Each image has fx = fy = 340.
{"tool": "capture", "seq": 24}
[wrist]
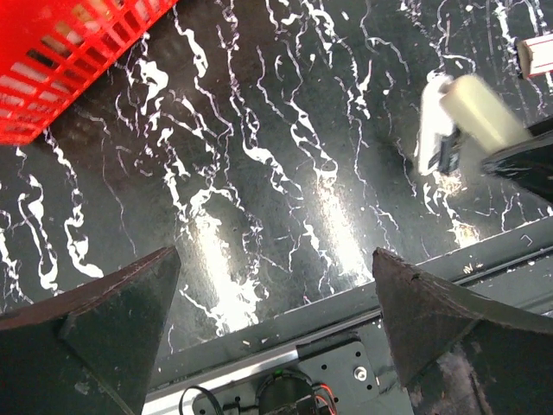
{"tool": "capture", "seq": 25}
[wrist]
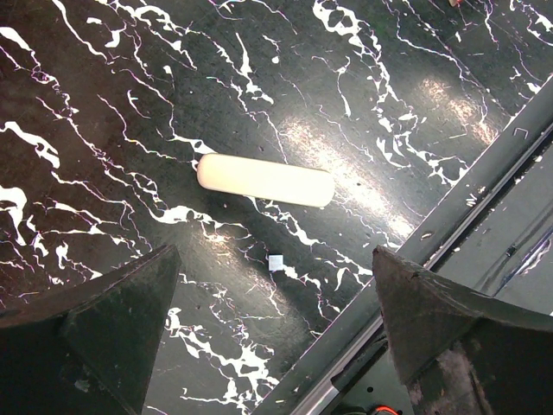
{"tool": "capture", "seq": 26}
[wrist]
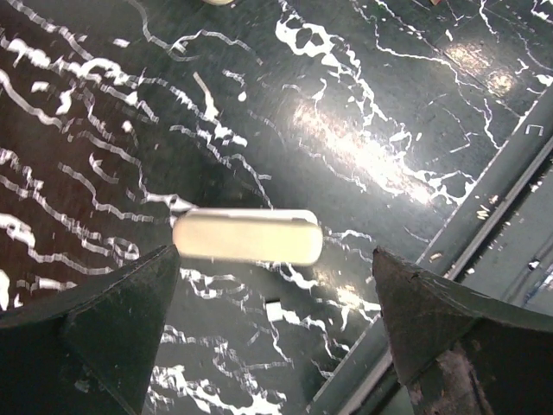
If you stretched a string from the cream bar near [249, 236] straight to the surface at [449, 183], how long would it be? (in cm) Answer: Somewhere around 17.2 centimetres.
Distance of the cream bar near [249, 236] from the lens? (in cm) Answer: It's about 22.6 centimetres away.
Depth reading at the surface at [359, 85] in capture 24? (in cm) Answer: I'd say 37.4 centimetres.
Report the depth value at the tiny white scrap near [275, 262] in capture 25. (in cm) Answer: Roughly 30.2 centimetres.
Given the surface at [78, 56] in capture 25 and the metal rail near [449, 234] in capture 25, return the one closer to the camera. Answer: The surface at [78, 56] in capture 25.
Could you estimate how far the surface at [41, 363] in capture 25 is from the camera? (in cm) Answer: The surface at [41, 363] in capture 25 sits about 6.4 centimetres away.
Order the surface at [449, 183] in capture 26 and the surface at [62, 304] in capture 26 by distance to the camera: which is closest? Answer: The surface at [62, 304] in capture 26 is nearer the lens.
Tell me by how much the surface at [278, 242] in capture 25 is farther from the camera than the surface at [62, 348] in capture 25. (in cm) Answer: Roughly 23.3 centimetres farther from the camera.
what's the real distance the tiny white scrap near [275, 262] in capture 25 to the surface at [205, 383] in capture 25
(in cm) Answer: Around 13.4 centimetres, point to point.
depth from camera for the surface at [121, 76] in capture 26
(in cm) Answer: Approximately 24.8 centimetres.
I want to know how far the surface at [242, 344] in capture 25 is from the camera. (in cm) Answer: It's 31.2 centimetres away.
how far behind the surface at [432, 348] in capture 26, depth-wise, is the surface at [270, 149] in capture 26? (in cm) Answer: Roughly 17.0 centimetres farther from the camera.
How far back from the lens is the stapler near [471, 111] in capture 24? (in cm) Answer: Estimated at 25.7 centimetres.
